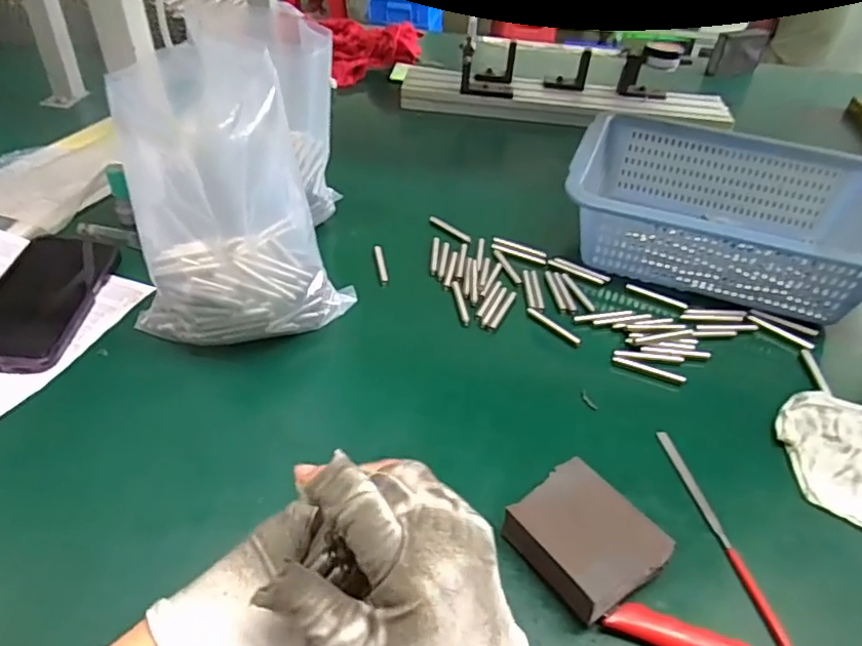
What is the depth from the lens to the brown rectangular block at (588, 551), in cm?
36.6
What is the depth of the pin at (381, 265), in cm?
60.1
